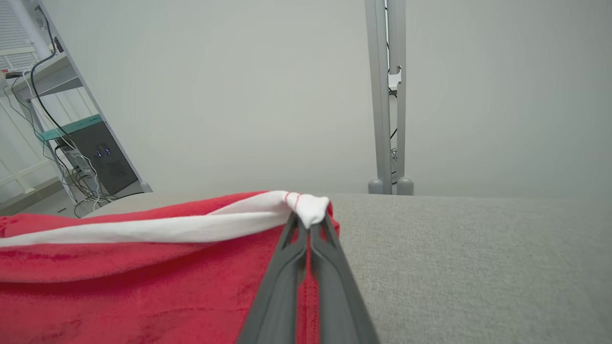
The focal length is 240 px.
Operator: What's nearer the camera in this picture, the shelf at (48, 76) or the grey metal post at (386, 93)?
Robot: The grey metal post.
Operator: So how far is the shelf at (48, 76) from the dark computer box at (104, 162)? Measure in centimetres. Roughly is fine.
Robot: Approx. 58 centimeters.
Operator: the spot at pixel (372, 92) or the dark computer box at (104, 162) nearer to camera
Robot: The spot at pixel (372, 92).
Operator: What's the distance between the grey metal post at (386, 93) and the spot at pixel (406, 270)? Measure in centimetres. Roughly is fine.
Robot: Approx. 44 centimeters.
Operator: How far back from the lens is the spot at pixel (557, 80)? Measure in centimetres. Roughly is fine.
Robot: Approx. 43 centimeters.
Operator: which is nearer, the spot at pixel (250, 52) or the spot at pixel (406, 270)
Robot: The spot at pixel (406, 270).
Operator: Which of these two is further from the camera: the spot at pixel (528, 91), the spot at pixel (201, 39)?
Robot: The spot at pixel (201, 39).
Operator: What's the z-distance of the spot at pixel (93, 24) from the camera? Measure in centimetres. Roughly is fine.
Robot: Approx. 73 centimeters.
